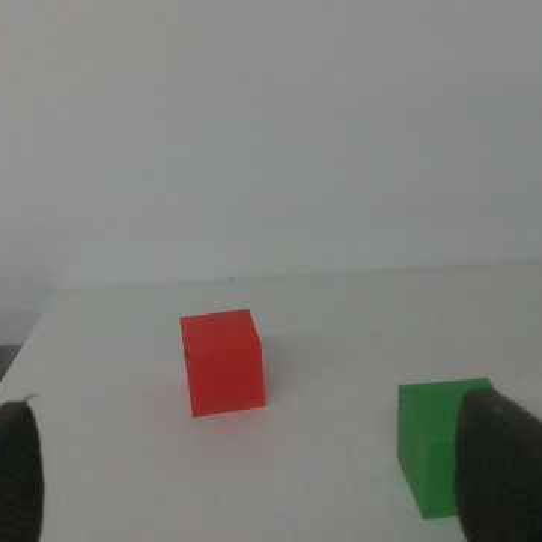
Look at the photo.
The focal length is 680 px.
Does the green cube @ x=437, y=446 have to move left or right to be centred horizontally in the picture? left
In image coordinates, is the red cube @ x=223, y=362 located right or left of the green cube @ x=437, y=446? left
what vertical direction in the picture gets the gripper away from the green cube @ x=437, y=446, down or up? up
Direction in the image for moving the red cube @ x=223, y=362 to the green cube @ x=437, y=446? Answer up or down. down
